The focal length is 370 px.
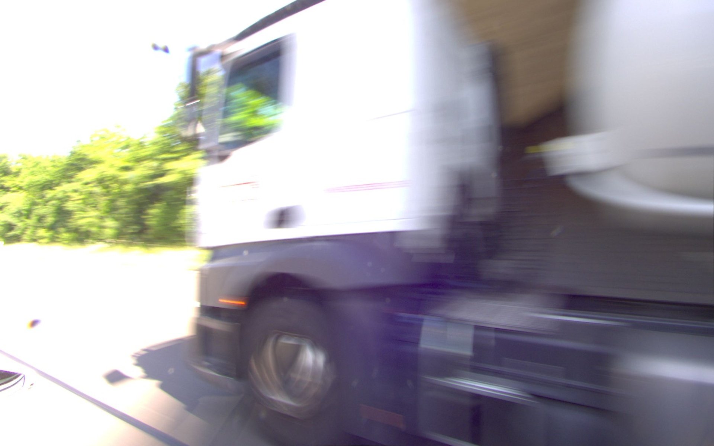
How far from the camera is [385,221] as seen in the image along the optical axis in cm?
214

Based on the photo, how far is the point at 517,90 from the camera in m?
1.78

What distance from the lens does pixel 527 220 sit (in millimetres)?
1768

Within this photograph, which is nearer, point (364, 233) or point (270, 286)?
point (364, 233)

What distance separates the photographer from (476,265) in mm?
1838

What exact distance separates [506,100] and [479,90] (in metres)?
0.14

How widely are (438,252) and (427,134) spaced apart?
64 centimetres

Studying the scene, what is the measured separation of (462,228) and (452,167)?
321 millimetres

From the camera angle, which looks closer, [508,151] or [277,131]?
[508,151]

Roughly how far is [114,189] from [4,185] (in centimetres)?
2689

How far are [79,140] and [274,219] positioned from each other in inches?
1532

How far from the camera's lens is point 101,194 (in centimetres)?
3004

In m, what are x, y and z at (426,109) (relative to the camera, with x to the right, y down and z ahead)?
(0.38, -0.64, 2.02)

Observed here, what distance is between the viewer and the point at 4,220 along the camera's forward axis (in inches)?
1506

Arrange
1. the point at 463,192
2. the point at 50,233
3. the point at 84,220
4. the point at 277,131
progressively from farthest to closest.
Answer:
1. the point at 50,233
2. the point at 84,220
3. the point at 277,131
4. the point at 463,192

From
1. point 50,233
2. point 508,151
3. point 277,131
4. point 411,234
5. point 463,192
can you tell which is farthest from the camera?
point 50,233

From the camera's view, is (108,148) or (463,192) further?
(108,148)

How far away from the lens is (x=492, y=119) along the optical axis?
1.85 metres

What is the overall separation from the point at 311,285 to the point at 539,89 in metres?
1.64

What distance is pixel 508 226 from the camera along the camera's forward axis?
1829 mm

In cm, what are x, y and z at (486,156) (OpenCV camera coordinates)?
(66, -36, 187)

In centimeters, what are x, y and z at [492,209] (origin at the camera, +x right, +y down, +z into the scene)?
(69, -10, 186)

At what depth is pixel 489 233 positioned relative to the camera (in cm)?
185
